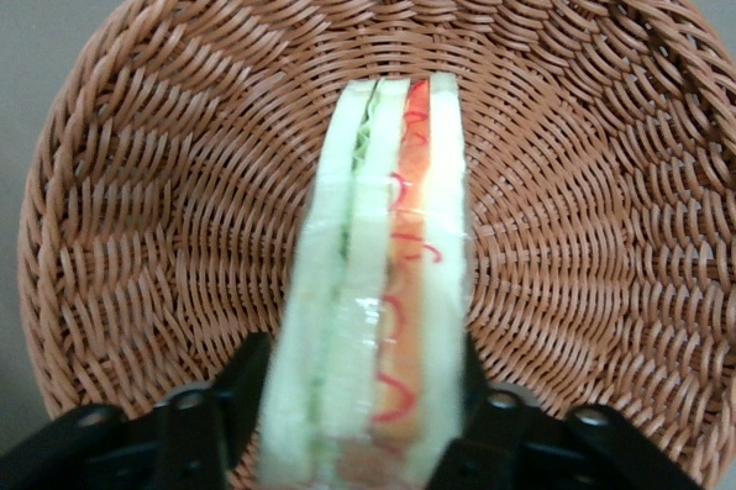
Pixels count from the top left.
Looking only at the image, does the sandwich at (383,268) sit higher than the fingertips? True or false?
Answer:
true
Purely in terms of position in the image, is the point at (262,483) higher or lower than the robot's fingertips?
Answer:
lower
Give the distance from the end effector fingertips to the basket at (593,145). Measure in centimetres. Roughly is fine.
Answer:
around 14 cm
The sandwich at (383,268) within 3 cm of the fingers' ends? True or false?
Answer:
false
